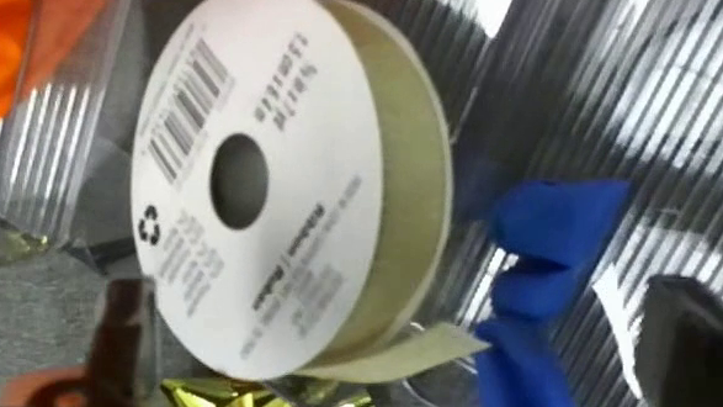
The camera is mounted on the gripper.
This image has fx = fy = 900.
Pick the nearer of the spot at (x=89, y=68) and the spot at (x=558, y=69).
the spot at (x=89, y=68)

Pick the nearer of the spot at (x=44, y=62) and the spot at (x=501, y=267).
the spot at (x=44, y=62)

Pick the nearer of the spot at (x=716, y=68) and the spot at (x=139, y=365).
the spot at (x=139, y=365)

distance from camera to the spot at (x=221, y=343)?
0.182 m

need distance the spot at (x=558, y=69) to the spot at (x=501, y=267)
0.051 m

